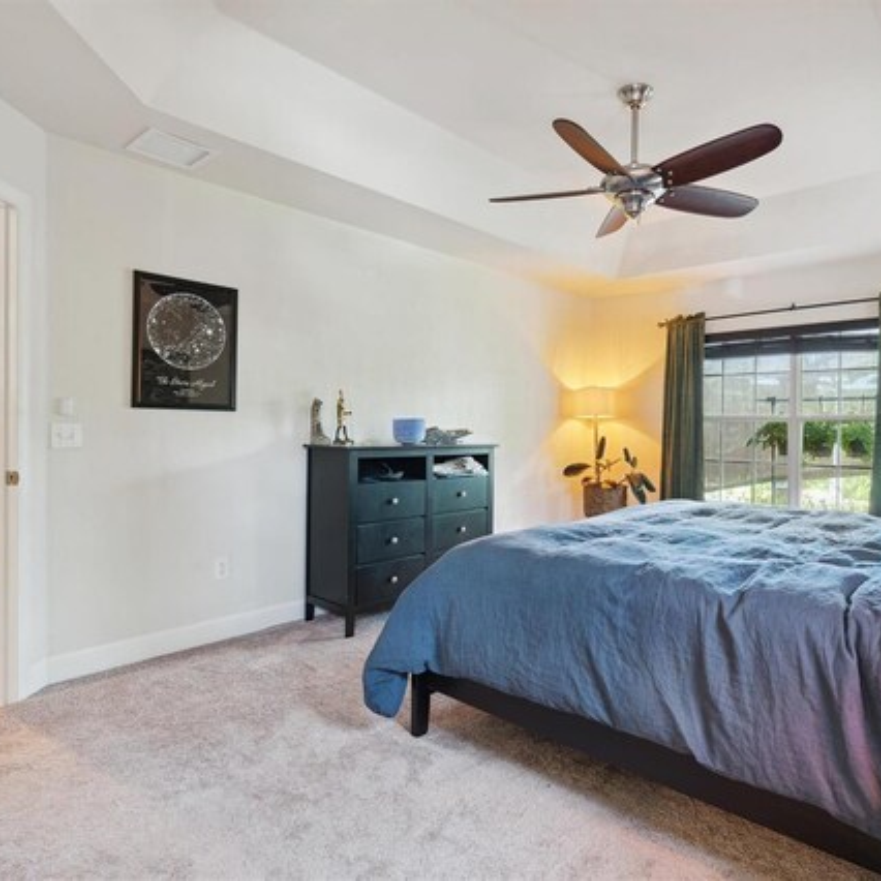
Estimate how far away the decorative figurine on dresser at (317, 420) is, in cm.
384.4
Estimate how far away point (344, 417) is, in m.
3.850
